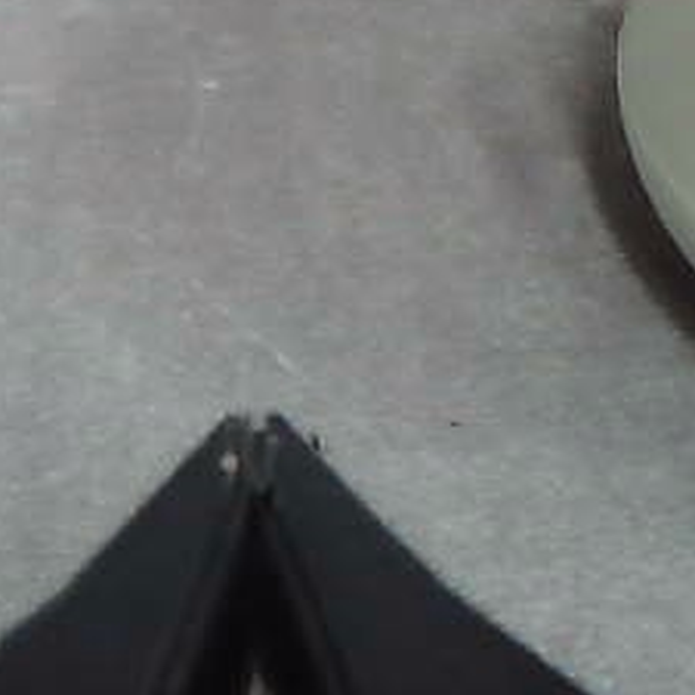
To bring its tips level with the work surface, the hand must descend 4.0 inches.
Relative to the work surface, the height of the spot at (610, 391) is 0.0 inches.
